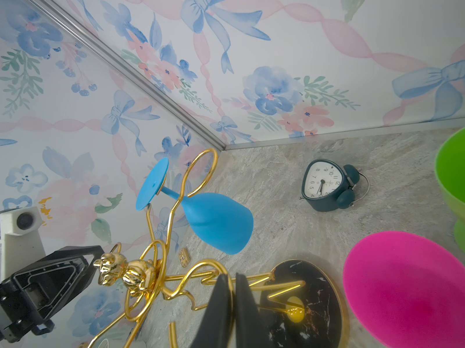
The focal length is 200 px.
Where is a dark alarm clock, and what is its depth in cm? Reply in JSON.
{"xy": [328, 181], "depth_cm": 36.2}
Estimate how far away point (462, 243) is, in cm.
24.8
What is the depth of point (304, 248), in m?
0.39
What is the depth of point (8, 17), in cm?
49.2
